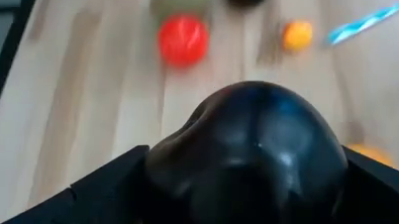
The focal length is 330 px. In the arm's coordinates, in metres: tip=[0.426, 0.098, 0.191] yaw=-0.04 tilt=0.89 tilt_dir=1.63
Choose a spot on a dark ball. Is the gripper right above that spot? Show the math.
Dark ball: at (244, 183)
Spot straight below the gripper: (246, 162)
Offset right in the image ~ 0.001 m
Offset up in the image ~ -0.016 m
Image right, in the arm's axes = (cos(yaw), sin(yaw)) = (cos(-0.04), sin(-0.04)) = (0.999, -0.040)
Image up, in the arm's axes = (-sin(yaw), cos(yaw)) = (0.040, 0.999)
Move = offset right * image right + offset up * image up = 0.001 * (0.999, -0.040) + (-0.016) * (0.040, 0.999) = (0.000, -0.016) m
Goal = tip + move = (0.426, 0.098) + (0.000, -0.016) = (0.426, 0.082) m
Distance to move = sqrt(0.000**2 + (-0.016)**2) = 0.016 m
Lined up (within 0.02 m)? 0.016 < 0.02, so yes
